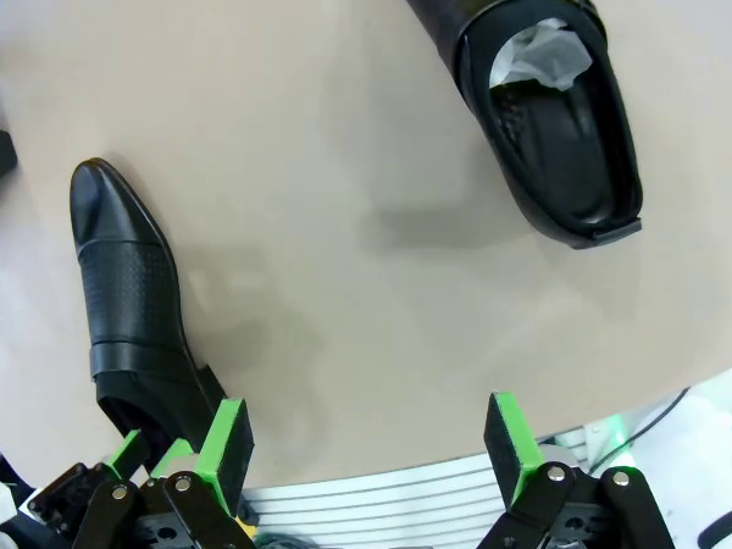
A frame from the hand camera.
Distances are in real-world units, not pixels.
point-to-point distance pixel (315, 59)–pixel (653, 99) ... 22.4 centimeters.
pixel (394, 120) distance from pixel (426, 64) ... 4.2 centimeters.
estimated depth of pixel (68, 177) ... 32.6 centimeters.
